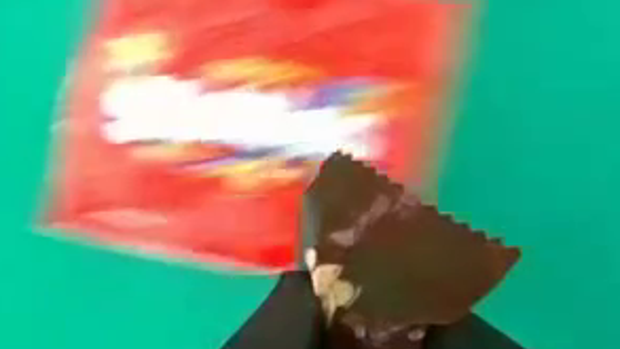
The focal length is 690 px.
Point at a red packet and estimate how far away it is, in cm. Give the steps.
Pixel: (261, 62)
Edge pixels: (71, 79), (435, 148)
Size in the image = sqrt((435 - 71)^2 + (148 - 79)^2) = 370 px
Physical size ≈ 9.1 cm
Distance from the camera = focal length * physical size / size in the image = 690 * 9.1 / 370 = 17.0 cm
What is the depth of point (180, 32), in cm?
16.3
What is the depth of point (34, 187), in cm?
17.8
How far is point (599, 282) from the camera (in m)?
0.16
